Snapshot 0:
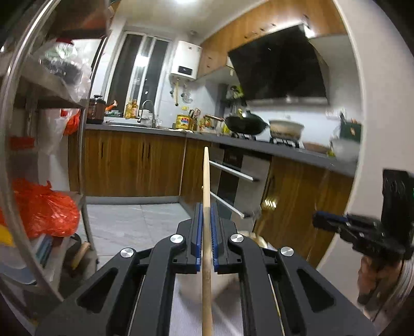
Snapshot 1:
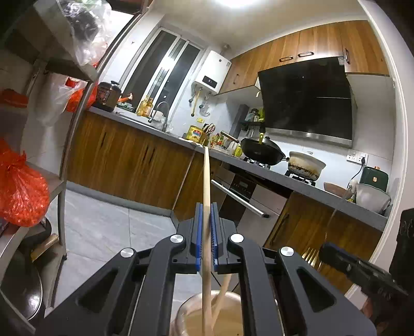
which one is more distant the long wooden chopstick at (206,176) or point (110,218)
point (110,218)
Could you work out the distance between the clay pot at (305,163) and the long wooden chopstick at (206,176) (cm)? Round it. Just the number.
81
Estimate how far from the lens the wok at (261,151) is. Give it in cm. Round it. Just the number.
107
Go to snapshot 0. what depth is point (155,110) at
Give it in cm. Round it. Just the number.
196
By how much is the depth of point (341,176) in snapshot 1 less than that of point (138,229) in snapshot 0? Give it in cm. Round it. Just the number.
35
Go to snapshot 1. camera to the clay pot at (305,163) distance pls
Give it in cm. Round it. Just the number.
75
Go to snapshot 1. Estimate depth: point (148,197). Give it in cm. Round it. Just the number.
144
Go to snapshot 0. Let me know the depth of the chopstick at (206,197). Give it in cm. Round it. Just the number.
14
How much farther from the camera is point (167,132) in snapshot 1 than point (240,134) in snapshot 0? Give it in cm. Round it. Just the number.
47
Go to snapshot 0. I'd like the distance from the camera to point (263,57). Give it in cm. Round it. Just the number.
102
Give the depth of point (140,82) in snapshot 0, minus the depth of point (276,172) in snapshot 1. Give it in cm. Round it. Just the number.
52
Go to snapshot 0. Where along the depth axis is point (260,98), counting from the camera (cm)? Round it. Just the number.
136
